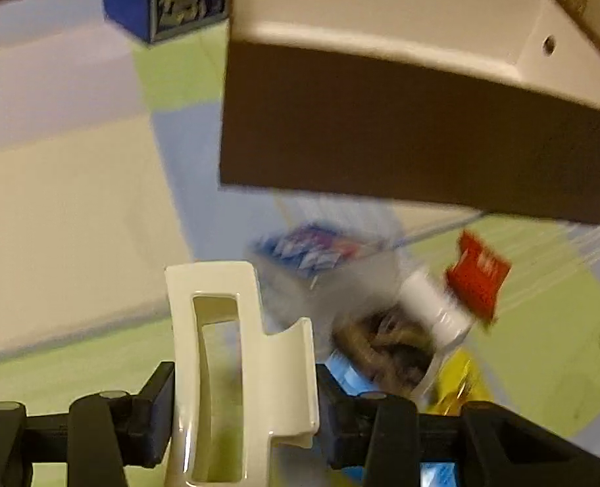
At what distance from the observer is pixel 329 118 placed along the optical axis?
0.954 feet

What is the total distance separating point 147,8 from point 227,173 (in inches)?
8.00

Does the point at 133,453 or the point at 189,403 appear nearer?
the point at 133,453

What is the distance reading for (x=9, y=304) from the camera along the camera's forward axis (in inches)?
10.04

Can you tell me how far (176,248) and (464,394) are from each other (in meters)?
0.19

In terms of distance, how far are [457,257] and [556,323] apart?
0.297ft

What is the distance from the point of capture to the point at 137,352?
0.26m

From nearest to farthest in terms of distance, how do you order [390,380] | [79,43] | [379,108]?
[390,380] < [379,108] < [79,43]

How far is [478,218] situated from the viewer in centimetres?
36.8

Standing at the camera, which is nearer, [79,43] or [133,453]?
[133,453]

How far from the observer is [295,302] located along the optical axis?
24.0 centimetres

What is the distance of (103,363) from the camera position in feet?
0.81

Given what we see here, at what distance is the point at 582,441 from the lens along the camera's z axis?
0.863 feet

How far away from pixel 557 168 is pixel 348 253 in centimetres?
20.2

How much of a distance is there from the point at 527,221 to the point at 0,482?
400 mm

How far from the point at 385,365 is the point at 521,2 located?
450mm

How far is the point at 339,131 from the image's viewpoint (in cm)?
29.9

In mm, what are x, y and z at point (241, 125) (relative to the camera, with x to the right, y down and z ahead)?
(-35, -72, 292)

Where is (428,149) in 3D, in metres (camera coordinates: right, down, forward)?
(0.086, -0.062, 0.313)

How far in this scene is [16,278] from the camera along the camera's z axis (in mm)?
266

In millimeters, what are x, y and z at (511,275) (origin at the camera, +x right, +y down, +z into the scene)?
(157, 22, 339)

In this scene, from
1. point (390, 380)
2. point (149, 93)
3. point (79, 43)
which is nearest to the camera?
point (390, 380)

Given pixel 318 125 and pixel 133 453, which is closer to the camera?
pixel 133 453
